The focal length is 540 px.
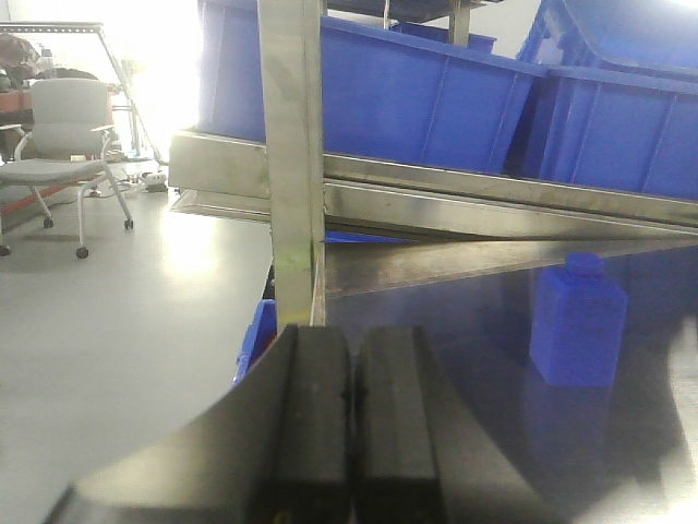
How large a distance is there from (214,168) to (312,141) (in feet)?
0.457

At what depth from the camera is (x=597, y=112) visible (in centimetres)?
69.6

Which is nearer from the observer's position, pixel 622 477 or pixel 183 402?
pixel 622 477

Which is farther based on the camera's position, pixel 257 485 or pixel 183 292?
pixel 183 292

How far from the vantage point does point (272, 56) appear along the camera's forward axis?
0.581m

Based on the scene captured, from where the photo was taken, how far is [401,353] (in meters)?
0.100

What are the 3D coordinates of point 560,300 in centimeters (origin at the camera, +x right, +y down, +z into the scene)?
(14.7, 4.2, 35.7)

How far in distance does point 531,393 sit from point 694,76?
56.0 cm

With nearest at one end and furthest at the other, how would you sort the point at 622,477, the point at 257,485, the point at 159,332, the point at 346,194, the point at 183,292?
the point at 257,485, the point at 622,477, the point at 346,194, the point at 159,332, the point at 183,292

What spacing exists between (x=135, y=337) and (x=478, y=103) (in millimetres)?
1593

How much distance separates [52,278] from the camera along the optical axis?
2.424 metres

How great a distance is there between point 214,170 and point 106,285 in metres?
1.908

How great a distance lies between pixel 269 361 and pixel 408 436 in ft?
0.100

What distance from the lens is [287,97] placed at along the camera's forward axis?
59.6cm

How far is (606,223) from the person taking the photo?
0.677m

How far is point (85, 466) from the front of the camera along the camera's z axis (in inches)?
52.65

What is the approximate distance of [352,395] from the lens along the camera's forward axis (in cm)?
9.1

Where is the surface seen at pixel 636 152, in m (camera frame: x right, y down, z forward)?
(0.395, -0.112, 0.715)

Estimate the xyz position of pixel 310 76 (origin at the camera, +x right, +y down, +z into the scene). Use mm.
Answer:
(-29, -177, 594)

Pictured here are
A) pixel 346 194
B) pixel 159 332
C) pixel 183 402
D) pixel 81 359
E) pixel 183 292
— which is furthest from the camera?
pixel 183 292

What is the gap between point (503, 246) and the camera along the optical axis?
0.648m

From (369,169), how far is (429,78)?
0.511 ft

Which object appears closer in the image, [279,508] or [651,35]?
[279,508]
